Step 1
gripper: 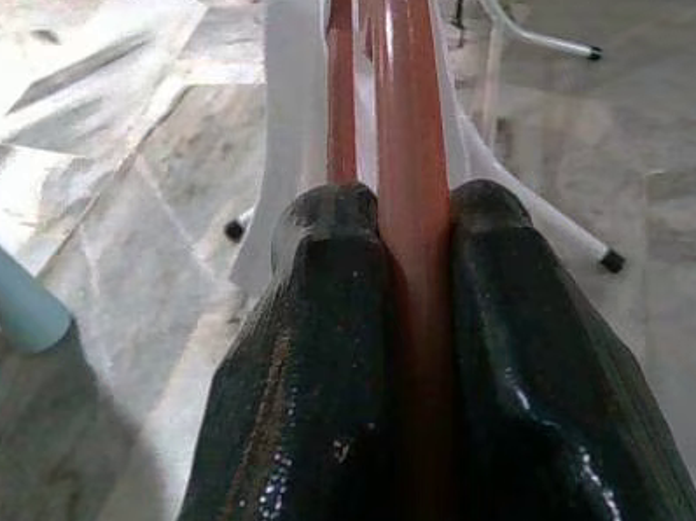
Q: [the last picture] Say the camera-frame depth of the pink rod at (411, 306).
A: About 7.4 cm from the camera.
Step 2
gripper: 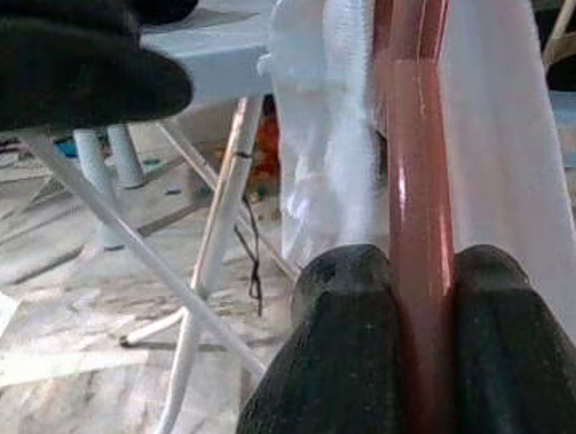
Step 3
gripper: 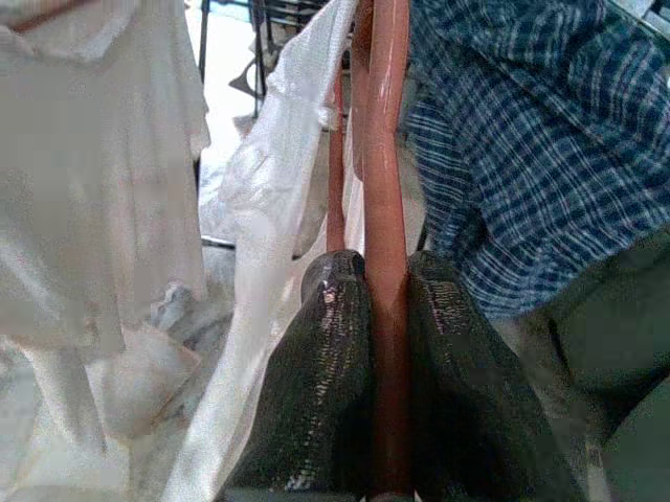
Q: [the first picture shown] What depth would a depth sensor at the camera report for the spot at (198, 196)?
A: The spot at (198, 196) sits about 121.9 cm away.
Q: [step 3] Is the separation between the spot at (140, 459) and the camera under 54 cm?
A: No
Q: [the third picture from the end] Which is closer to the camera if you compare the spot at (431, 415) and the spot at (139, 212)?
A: The spot at (431, 415), by the look of it.
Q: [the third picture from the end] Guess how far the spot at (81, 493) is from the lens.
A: 91.6 cm.
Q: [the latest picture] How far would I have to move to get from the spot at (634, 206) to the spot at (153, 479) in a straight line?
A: approx 81.2 cm
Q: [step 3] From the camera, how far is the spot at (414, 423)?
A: Roughly 6.7 cm.
